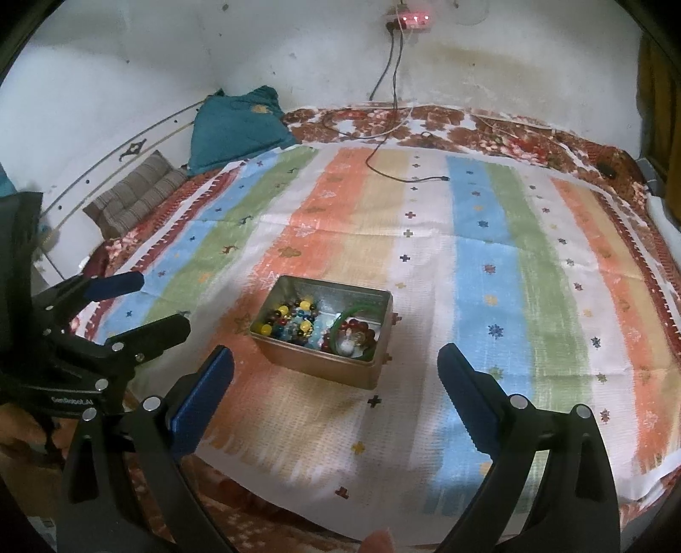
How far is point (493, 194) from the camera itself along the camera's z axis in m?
0.498

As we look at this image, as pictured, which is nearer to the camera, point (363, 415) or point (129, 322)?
point (363, 415)

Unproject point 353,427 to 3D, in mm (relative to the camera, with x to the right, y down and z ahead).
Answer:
(15, 153, 238)

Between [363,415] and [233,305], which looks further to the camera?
[233,305]

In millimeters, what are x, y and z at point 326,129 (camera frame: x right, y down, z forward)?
(-49, -558, 866)

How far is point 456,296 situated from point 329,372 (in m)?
0.202

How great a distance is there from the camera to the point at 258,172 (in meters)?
0.694

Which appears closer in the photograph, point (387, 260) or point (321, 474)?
point (321, 474)

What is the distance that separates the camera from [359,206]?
511 mm

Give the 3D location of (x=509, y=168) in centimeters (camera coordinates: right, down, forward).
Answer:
(48.2, -31.3, 58.3)

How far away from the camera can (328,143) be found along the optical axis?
2.521ft

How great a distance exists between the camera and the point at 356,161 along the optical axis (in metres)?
0.656

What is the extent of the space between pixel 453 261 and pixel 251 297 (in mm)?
311

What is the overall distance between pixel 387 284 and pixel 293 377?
0.600 ft

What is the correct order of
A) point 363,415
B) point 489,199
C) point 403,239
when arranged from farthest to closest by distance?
point 489,199, point 403,239, point 363,415

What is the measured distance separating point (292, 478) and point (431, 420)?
5.99 inches

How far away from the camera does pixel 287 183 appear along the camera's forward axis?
2.016 ft

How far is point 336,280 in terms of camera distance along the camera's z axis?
38.8 centimetres

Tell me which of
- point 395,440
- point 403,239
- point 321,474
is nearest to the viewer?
point 321,474

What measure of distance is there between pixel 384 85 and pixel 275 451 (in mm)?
1162

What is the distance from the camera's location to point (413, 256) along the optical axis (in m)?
0.402

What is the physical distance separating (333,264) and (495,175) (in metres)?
0.504

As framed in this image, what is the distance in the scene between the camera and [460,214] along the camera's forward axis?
1.498 feet
